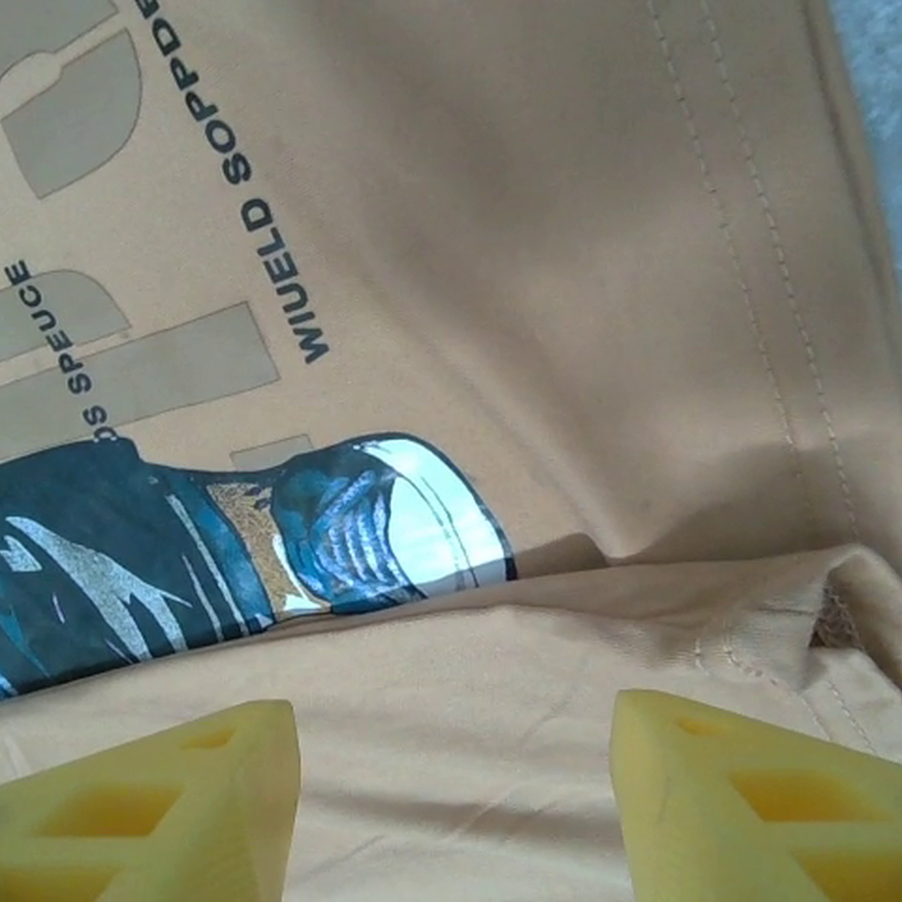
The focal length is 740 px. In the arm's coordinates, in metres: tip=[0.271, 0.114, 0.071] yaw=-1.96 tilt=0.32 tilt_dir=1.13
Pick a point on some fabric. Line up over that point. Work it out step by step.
Fabric: at (549, 243)
Where the gripper would land: (546, 513)
Offset right in the image ≈ -0.001 m
Offset up in the image ≈ 0.052 m
Image right, in the arm's axes = (cos(yaw), sin(yaw)) = (cos(-1.96), sin(-1.96)) = (-0.379, -0.925)
Image up, in the arm's axes = (-sin(yaw), cos(yaw)) = (0.925, -0.379)
Move = offset right × image right + offset up × image up = -0.001 × (-0.379, -0.925) + 0.052 × (0.925, -0.379) = (0.048, -0.019) m
Target = tip + move = (0.271, 0.114) + (0.048, -0.019) = (0.319, 0.095) m
Length of the move = √(0.048² + (-0.019)²) = 0.052 m
Lined up to begin with (within 0.02 m)? 0.052 ≥ 0.02, so no
